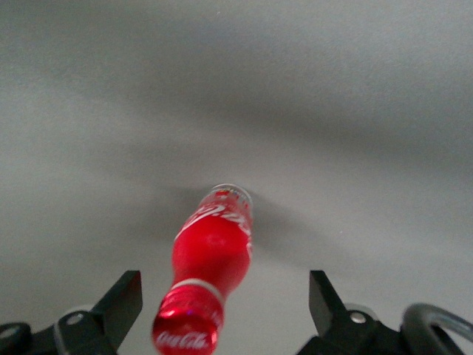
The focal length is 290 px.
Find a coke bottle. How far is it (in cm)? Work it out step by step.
Pixel: (212, 243)
Endpoints: (172, 263), (242, 280)
Span in the image = √((242 - 172)² + (280 - 263)²) = 72 px
True span ≈ 3.8 cm
Depth = focal length · true span / span in the image = 290 · 3.8 / 72 = 15.3 cm
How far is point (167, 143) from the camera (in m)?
0.280
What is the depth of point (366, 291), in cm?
30.0
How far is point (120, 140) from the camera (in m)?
0.280
